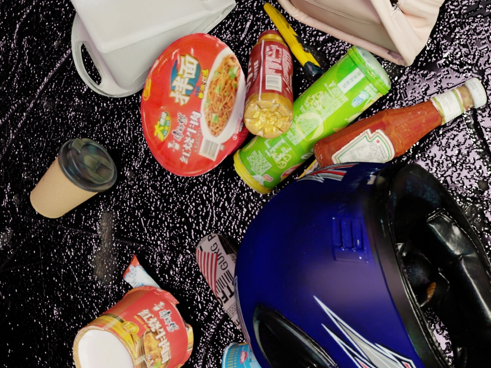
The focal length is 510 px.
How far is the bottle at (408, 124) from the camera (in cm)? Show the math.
Edges: (308, 169), (486, 92)
True size across the view: about 22.8 cm
Size in the image = sqrt((486 - 308)^2 + (169 - 92)^2) = 194 px
Distance from the camera = focal length * true size / size in the image = 510 * 22.8 / 194 = 59.9 cm
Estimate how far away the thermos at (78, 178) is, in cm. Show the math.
Edges: (30, 200), (109, 154)
True size across the view: about 14.5 cm
Size in the image = sqrt((109 - 30)^2 + (200 - 154)^2) = 91 px
Distance from the camera = focal length * true size / size in the image = 510 * 14.5 / 91 = 81.3 cm
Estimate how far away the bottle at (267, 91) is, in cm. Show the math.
Edges: (268, 30), (267, 139)
True size across the view: about 13.5 cm
Size in the image = sqrt((268 - 267)^2 + (139 - 30)^2) = 109 px
Distance from the camera = focal length * true size / size in the image = 510 * 13.5 / 109 = 63.2 cm
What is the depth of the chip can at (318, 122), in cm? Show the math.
Edges: (245, 183), (379, 61)
True size across the view: about 23.0 cm
Size in the image = sqrt((379 - 245)^2 + (183 - 61)^2) = 181 px
Distance from the camera = focal length * true size / size in the image = 510 * 23.0 / 181 = 64.8 cm
